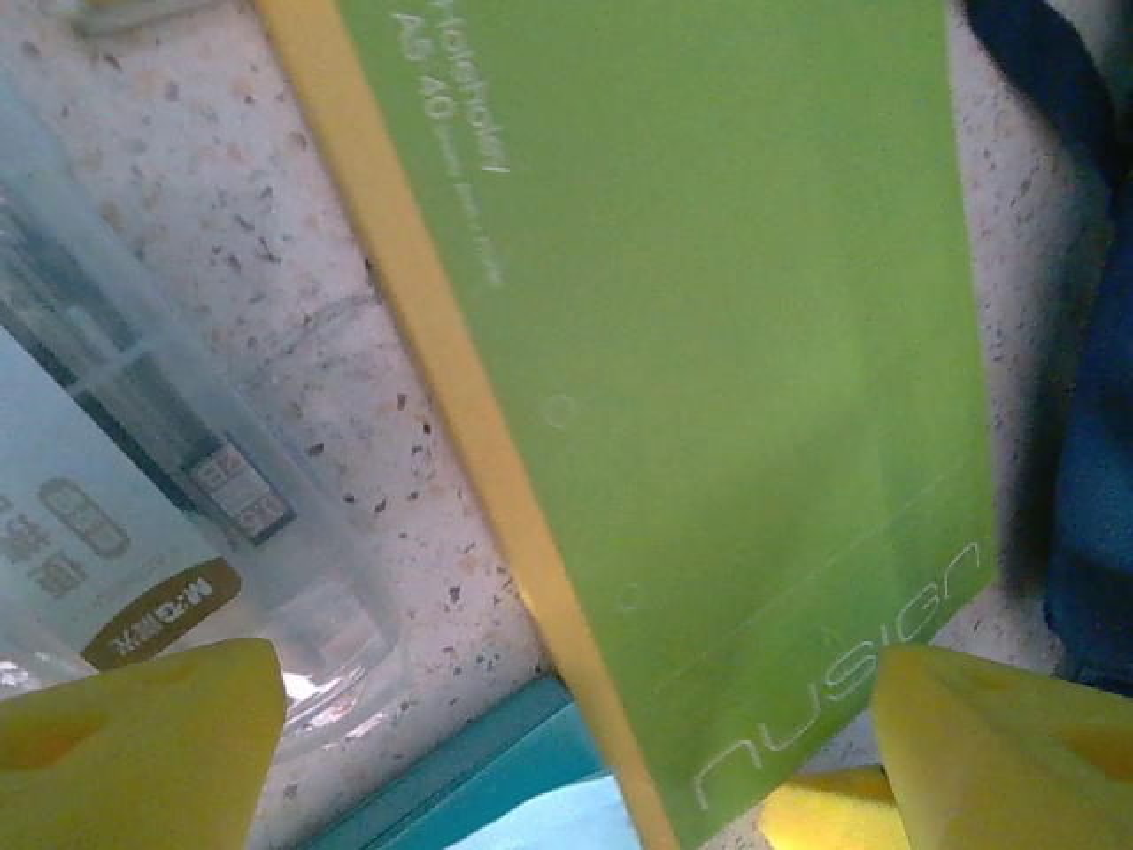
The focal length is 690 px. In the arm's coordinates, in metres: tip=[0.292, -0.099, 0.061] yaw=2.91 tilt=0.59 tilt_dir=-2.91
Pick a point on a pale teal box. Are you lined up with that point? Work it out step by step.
Pale teal box: pixel (514, 788)
Going straight down, the gripper lands at: (446, 550)
Offset right in the picture ≈ 0.007 m
Offset up in the picture ≈ -0.049 m
Picture right, in the arm's axes = (cos(yaw), sin(yaw)) = (cos(2.91), sin(2.91)) = (-0.973, 0.230)
Picture up, in the arm's axes = (-sin(yaw), cos(yaw)) = (-0.230, -0.973)
Move = offset right · picture right + offset up · picture up = 0.007 · (-0.973, 0.230) + (-0.049) · (-0.230, -0.973) = (0.004, 0.049) m
Target = tip + move = (0.292, -0.099) + (0.004, 0.049) = (0.296, -0.050) m
Length of the move = √(0.004² + 0.049²) = 0.049 m
Lined up (within 0.02 m)? 0.049 ≥ 0.02, so no
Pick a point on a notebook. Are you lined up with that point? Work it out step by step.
Notebook: pixel (709, 355)
Going straight down, the gripper lands at: (446, 550)
Offset right in the picture ≈ 0.064 m
Offset up in the picture ≈ 0.035 m
Picture right, in the arm's axes = (cos(yaw), sin(yaw)) = (cos(2.91), sin(2.91)) = (-0.973, 0.230)
Picture up, in the arm's axes = (-sin(yaw), cos(yaw)) = (-0.230, -0.973)
Move = offset right · picture right + offset up · picture up = 0.064 · (-0.973, 0.230) + 0.035 · (-0.230, -0.973) = (-0.070, -0.019) m
Target = tip + move = (0.292, -0.099) + (-0.070, -0.019) = (0.222, -0.118) m
Length of the move = √((-0.070)² + (-0.019)²) = 0.073 m
Lined up (within 0.02 m)? 0.073 ≥ 0.02, so no
